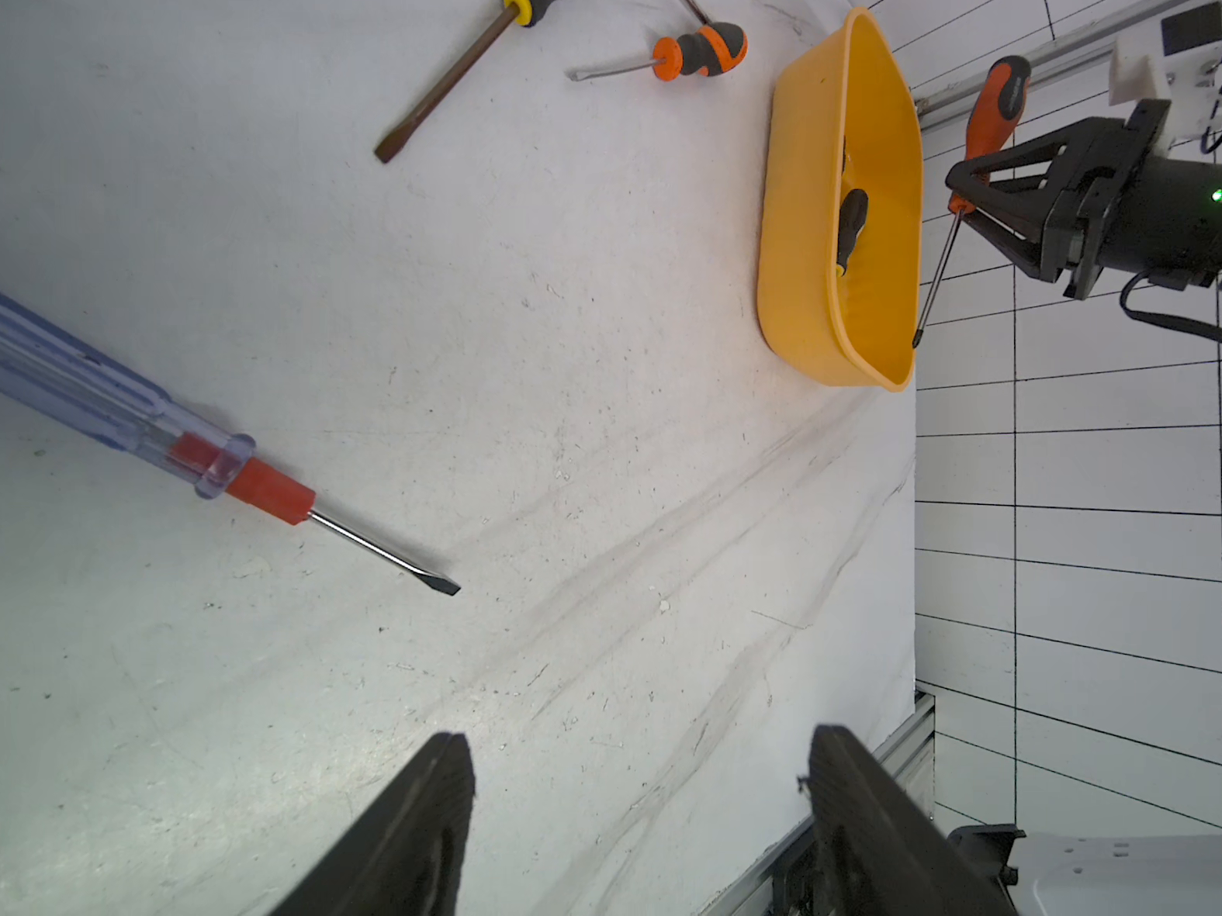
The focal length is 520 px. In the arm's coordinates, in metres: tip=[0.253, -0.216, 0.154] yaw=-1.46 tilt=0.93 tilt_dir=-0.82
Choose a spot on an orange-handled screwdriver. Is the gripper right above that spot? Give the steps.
Orange-handled screwdriver: pixel (706, 51)
Where the gripper would land: (344, 612)
Error right in the picture ≈ 0.187 m
Error up in the picture ≈ 0.279 m
Picture right, in the arm's axes = (cos(yaw), sin(yaw)) = (cos(-1.46), sin(-1.46)) = (0.111, -0.994)
Picture up, in the arm's axes = (-sin(yaw), cos(yaw)) = (0.994, 0.111)
Move = error right * picture right + error up * picture up = 0.187 * (0.111, -0.994) + 0.279 * (0.994, 0.111) = (0.298, -0.155) m
Goal = tip + move = (0.253, -0.216) + (0.298, -0.155) = (0.551, -0.371) m
Length of the move = sqrt(0.298^2 + (-0.155)^2) = 0.336 m
Lined up (within 0.02 m)? 0.336 >= 0.02, so no
